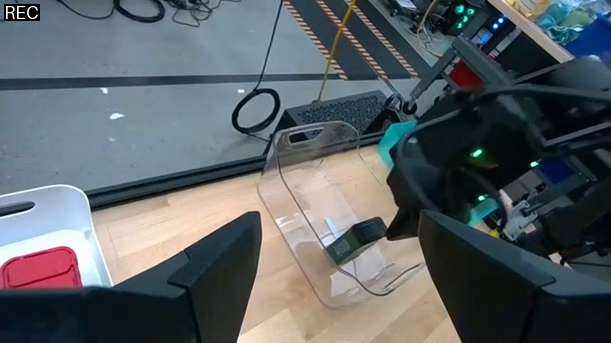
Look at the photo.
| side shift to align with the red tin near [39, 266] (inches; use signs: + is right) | -9.0 |
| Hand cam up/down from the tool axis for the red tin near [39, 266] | down |
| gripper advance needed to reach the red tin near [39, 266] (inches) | 4.3 |
